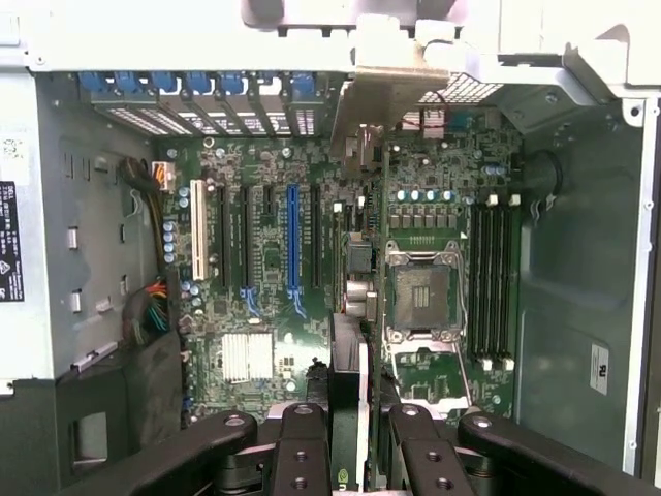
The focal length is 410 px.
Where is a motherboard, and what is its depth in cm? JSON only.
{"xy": [281, 243], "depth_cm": 36.3}
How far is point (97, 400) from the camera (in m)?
0.239
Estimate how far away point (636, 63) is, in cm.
21.3
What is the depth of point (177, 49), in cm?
20.3
